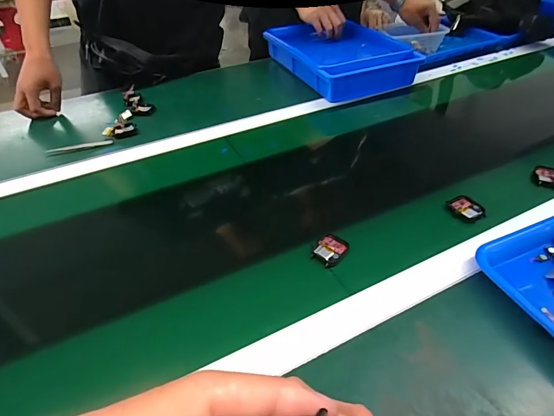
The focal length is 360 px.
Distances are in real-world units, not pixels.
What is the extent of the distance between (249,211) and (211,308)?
833 millimetres

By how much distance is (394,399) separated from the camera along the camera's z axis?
329mm

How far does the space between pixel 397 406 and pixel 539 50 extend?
3.544 ft

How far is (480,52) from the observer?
0.931 meters

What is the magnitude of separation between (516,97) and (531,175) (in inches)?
27.68

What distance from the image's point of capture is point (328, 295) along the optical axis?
0.416 metres

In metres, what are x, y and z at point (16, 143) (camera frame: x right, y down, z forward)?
(-0.499, -0.124, 0.683)

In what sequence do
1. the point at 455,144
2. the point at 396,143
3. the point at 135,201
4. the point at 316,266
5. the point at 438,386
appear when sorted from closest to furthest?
1. the point at 438,386
2. the point at 316,266
3. the point at 135,201
4. the point at 455,144
5. the point at 396,143

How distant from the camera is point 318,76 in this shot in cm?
75.7

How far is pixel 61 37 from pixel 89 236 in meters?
1.551

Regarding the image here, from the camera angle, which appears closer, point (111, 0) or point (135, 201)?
point (111, 0)

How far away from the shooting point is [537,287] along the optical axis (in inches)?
16.26

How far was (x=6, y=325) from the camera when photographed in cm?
68.9

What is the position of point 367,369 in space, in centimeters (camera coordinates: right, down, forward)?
(8.7, 15.4, 34.8)

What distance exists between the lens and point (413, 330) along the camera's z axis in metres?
0.376

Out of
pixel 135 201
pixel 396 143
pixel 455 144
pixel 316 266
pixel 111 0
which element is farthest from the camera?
pixel 396 143

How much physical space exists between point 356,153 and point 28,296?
1193mm

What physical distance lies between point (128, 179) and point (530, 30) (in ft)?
3.680

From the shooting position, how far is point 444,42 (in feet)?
3.210

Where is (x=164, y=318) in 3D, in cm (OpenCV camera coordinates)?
(-12.6, 12.3, 40.2)

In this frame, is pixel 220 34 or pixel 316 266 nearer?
pixel 316 266

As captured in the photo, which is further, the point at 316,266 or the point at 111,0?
the point at 111,0

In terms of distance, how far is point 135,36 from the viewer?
797 millimetres
